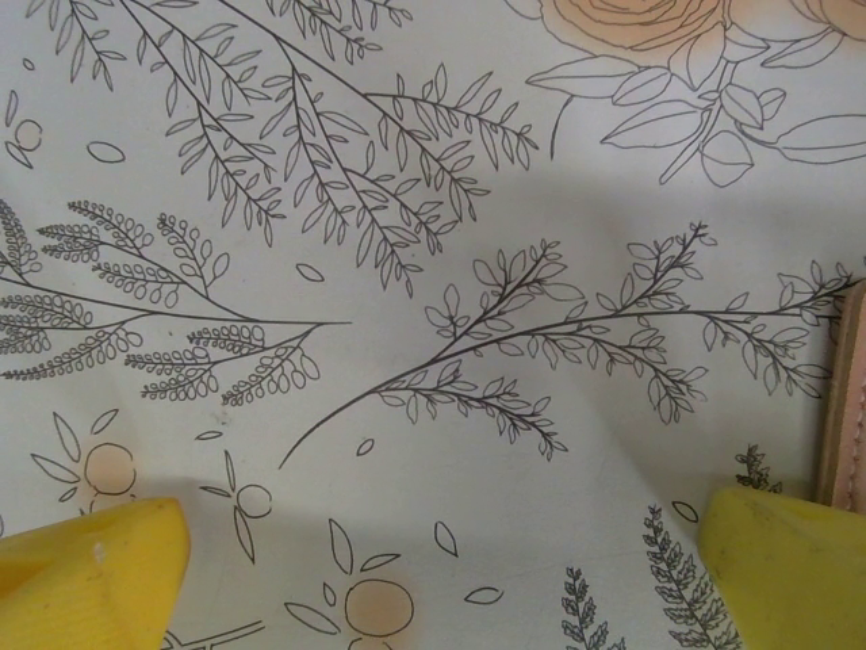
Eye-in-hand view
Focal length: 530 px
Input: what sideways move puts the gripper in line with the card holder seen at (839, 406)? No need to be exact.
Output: 7 cm to the right, more or less.
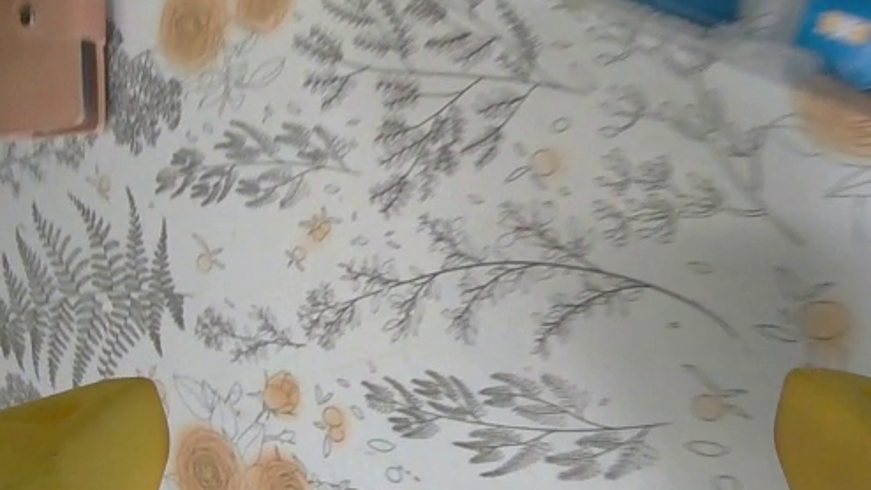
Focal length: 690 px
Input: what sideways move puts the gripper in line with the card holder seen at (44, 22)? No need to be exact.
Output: 19 cm to the left, more or less.
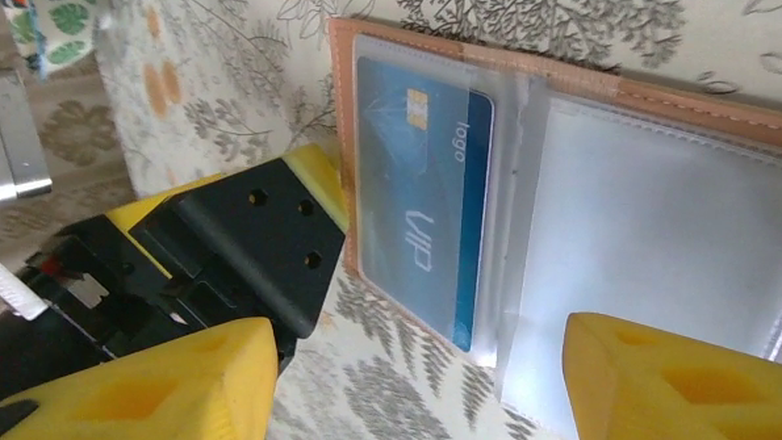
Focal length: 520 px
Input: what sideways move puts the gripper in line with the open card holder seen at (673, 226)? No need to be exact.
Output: 5 cm to the right, more or less.
